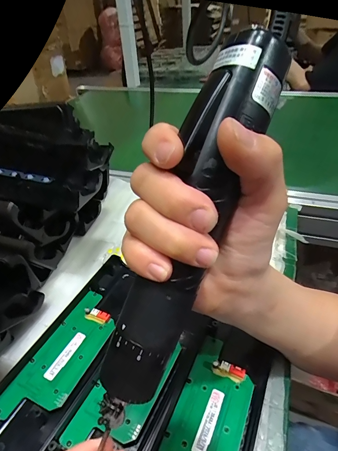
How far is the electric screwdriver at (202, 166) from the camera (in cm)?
15.0
